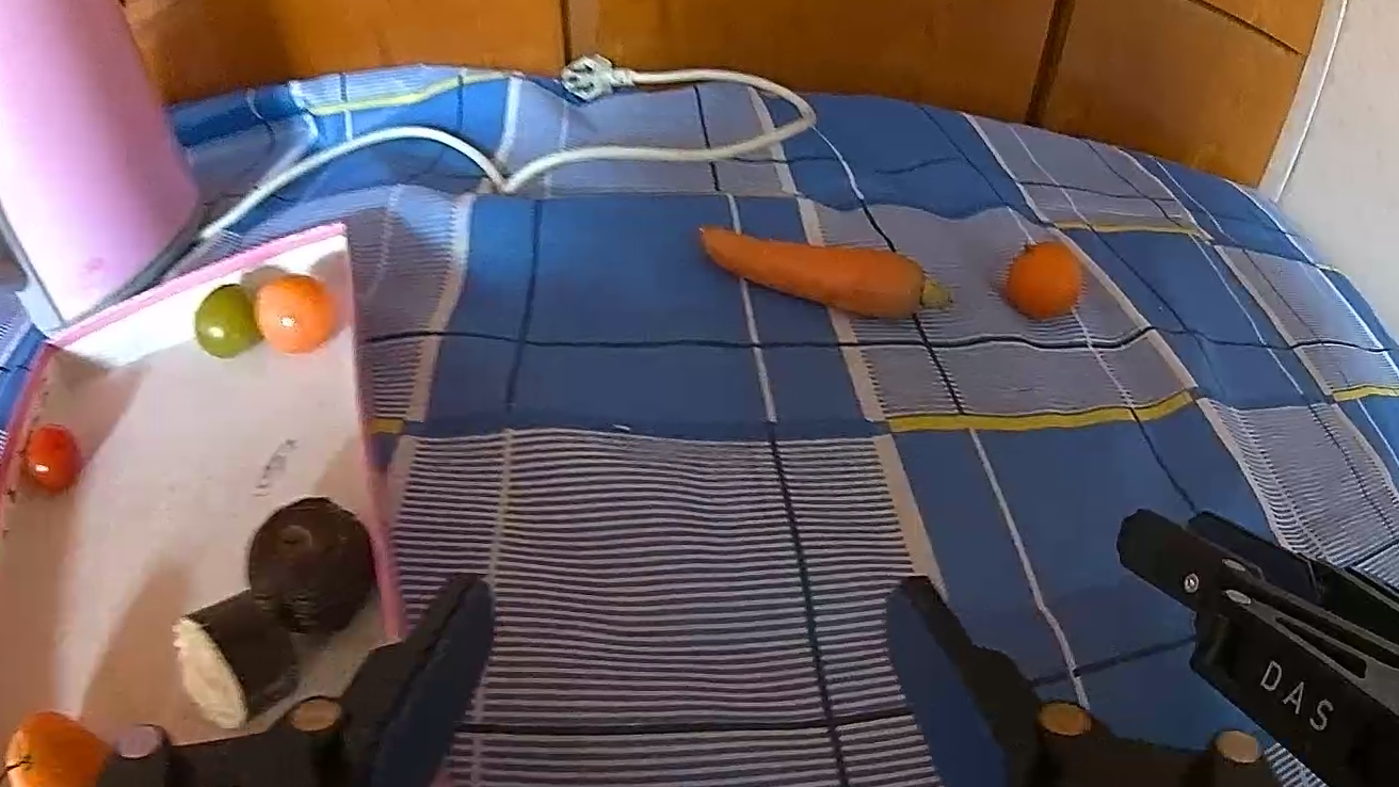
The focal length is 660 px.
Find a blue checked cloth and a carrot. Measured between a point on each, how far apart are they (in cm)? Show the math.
Blue checked cloth: pixel (690, 474), depth ≈ 22.1 cm
Carrot: pixel (862, 282), depth ≈ 27.3 cm
Offset across the image ≈ 10.7 cm
Depth offset = 27.3 - 22.1 = 5.2 cm
Total distance = √(offset across the image² + depth offset²) = √(10.7² + 5.2²) = 11.9 cm
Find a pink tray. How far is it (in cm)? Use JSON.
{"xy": [198, 445], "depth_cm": 21.0}
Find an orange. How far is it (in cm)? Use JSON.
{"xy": [1045, 276], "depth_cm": 27.4}
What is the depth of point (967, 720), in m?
0.08
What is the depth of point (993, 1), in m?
0.41
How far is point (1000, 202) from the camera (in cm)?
34.8
